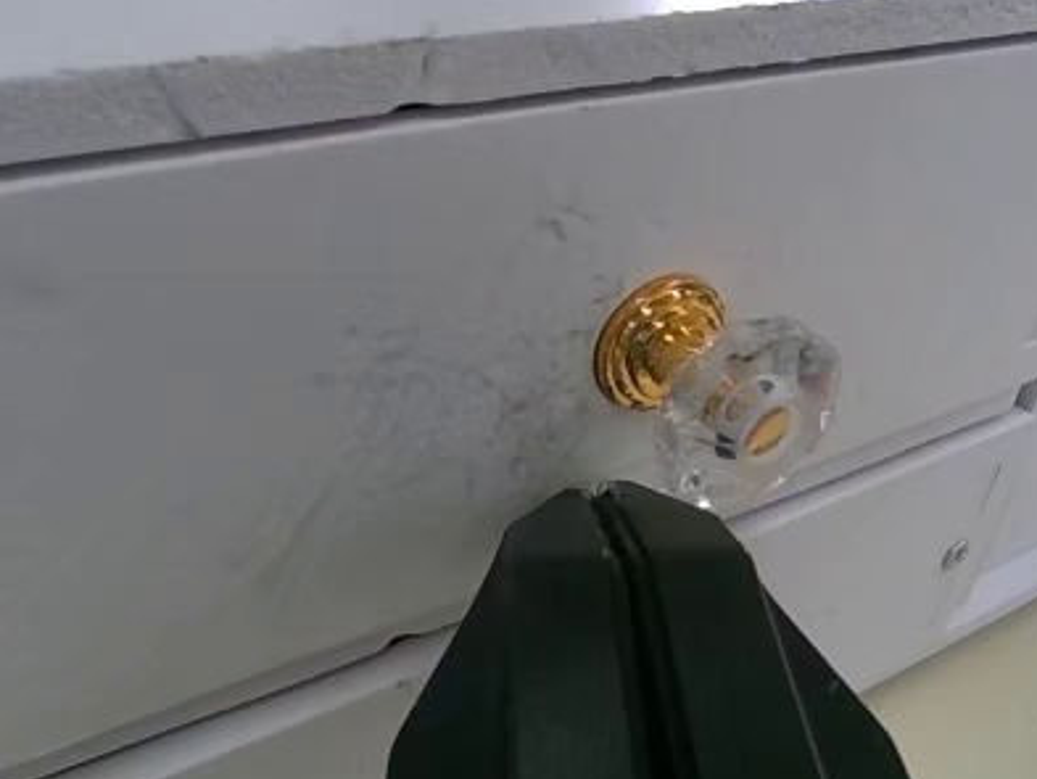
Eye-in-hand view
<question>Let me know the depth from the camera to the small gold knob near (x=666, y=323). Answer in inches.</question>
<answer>Roughly 3.6 inches from the viewpoint.</answer>
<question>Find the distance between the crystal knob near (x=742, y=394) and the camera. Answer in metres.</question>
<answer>Somewhere near 0.091 metres.</answer>
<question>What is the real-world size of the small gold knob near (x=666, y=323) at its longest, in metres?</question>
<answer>I'd guess 0.013 metres.</answer>
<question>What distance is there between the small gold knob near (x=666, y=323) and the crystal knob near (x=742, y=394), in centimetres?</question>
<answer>Close to 0.9 centimetres.</answer>
